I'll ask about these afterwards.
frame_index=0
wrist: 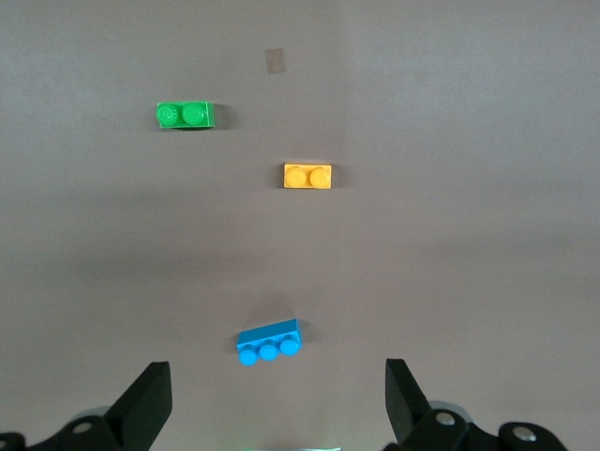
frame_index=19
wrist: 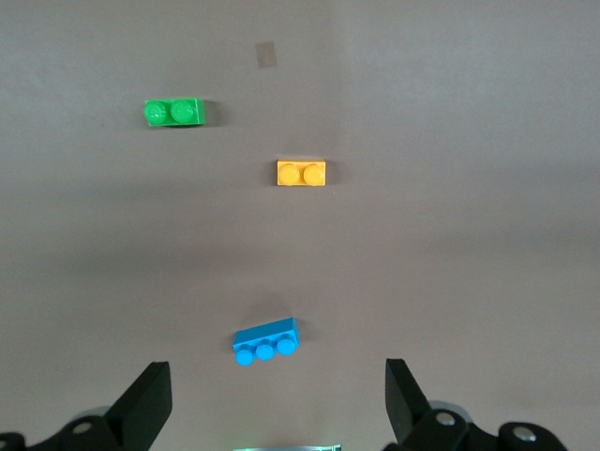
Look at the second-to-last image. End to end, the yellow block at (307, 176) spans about 63mm.
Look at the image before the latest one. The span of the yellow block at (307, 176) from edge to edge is 32mm.
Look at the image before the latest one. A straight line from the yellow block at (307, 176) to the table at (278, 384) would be 359mm long.
